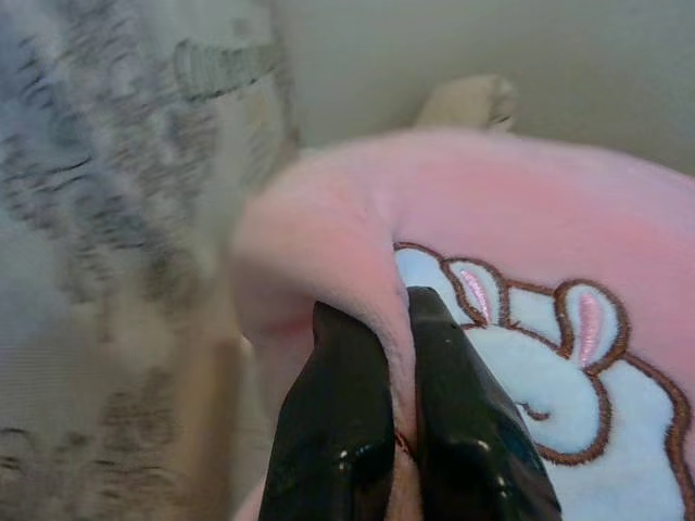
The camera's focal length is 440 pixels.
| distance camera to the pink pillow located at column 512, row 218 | 124 millimeters |
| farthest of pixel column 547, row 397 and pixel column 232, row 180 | pixel column 232, row 180 |
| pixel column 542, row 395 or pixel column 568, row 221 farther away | pixel column 568, row 221 |
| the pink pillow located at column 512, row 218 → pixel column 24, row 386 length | 232 millimeters |
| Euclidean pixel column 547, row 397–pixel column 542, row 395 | 1 millimeter |
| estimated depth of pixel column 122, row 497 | 264 millimeters |
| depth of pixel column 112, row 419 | 275 millimeters |
